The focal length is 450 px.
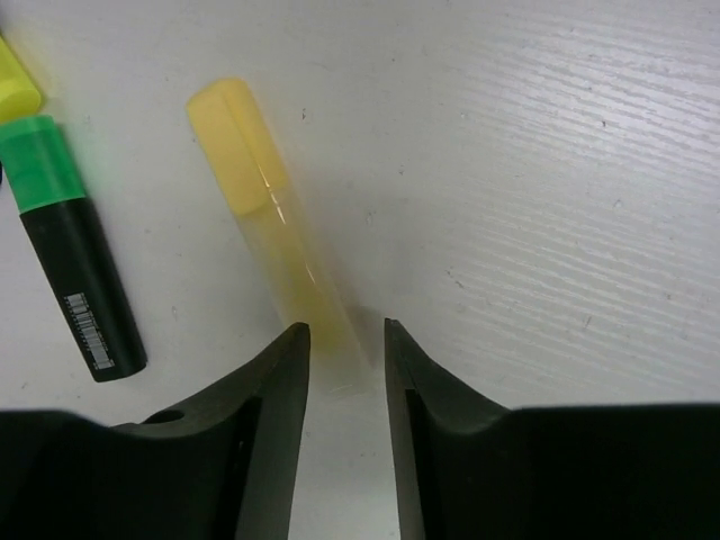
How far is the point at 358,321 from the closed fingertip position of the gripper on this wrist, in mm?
16

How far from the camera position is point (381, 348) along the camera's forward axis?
0.165 metres

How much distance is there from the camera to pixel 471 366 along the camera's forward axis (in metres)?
0.160

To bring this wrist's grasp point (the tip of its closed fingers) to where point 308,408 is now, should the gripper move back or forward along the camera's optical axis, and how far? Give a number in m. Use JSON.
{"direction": "forward", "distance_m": 0.027}

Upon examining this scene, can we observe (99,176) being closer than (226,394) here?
No

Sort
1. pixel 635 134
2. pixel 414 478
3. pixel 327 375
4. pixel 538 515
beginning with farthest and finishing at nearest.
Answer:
pixel 327 375 > pixel 635 134 > pixel 414 478 > pixel 538 515

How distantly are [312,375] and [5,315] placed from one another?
5.68 inches

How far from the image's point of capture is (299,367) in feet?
0.413

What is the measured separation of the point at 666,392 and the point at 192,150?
187 mm

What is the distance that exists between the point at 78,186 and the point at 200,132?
0.180 ft

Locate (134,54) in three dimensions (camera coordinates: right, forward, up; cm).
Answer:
(-8.3, 16.0, 8.0)

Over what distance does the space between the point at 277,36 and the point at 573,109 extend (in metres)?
0.099

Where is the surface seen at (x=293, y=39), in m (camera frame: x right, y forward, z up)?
(-0.023, 0.148, 0.078)

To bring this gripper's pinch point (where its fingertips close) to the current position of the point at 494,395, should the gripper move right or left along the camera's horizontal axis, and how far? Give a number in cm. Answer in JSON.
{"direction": "right", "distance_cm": 5.3}

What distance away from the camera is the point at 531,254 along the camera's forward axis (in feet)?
0.485

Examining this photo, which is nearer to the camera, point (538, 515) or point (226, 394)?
point (538, 515)

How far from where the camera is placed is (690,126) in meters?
0.131

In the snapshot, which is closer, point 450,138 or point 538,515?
point 538,515

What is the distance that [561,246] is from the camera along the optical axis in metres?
0.145

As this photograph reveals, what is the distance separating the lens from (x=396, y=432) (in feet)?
0.338

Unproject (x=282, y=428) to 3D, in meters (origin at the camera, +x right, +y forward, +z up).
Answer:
(-0.018, 0.101, -0.035)

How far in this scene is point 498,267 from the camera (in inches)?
5.93

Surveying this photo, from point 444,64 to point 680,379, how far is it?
0.130 meters

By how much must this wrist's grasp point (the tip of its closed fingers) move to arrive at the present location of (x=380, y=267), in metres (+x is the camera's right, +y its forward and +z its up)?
(0.012, 0.010, 0.021)

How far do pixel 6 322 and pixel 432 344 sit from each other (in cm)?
18.9

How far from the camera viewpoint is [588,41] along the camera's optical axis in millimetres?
132

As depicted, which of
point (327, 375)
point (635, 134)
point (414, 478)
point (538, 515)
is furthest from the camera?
point (327, 375)
